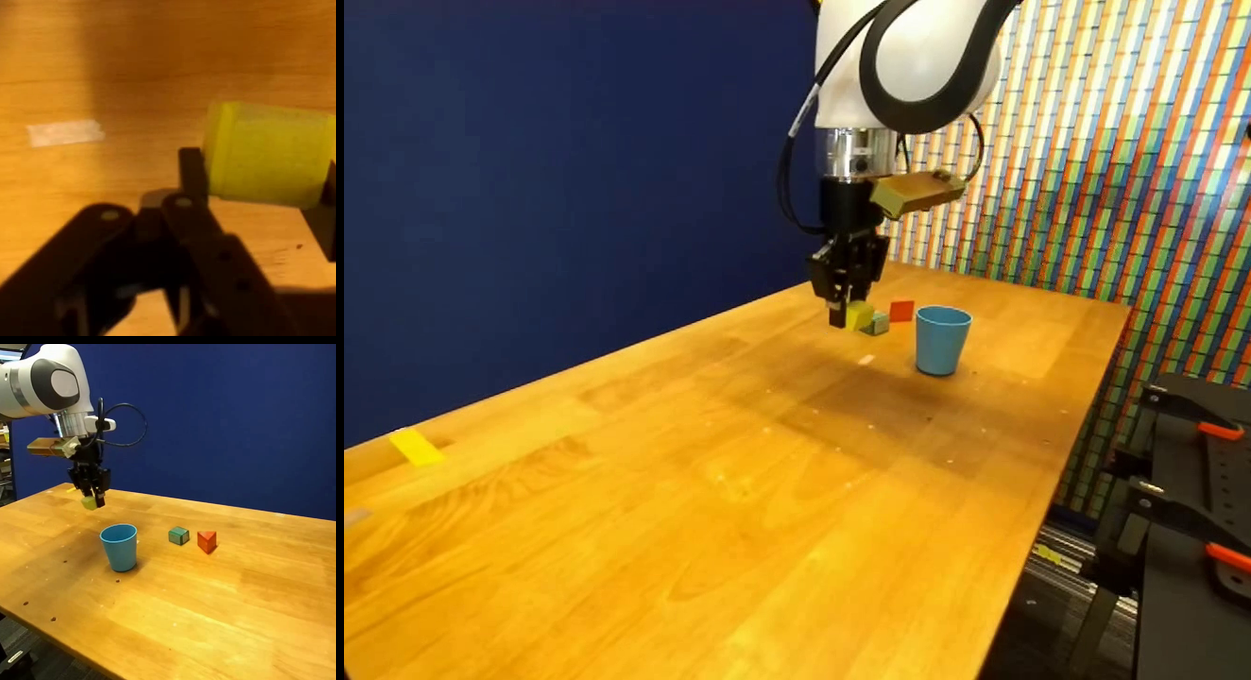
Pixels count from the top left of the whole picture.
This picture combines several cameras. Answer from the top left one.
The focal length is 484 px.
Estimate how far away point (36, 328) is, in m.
0.084
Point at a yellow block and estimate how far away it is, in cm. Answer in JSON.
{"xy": [274, 158], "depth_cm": 14.3}
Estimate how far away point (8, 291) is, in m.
0.092
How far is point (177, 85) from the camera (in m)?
0.269
